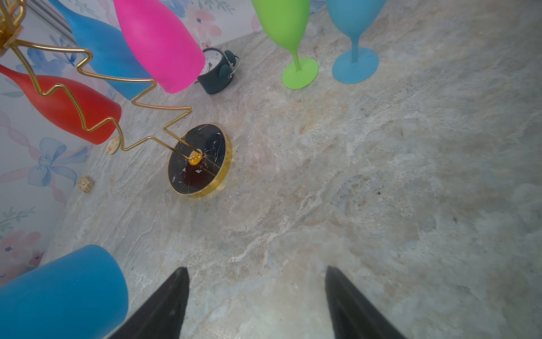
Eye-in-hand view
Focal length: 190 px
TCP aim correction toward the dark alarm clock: Left: 9 centimeters, up: 7 centimeters
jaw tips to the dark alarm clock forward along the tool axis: 42 centimeters
